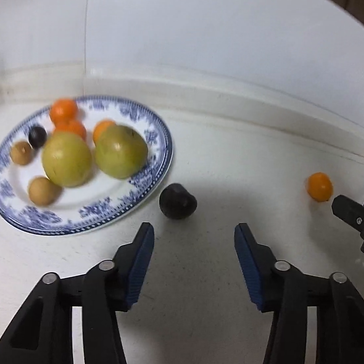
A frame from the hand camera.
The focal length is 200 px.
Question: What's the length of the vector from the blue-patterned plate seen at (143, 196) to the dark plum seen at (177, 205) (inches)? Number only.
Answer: 1.2

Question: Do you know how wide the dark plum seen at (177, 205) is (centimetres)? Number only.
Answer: 3.0

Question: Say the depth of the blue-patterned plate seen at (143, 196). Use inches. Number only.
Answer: 6.4

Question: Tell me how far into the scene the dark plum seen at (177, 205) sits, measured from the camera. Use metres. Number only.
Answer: 0.158

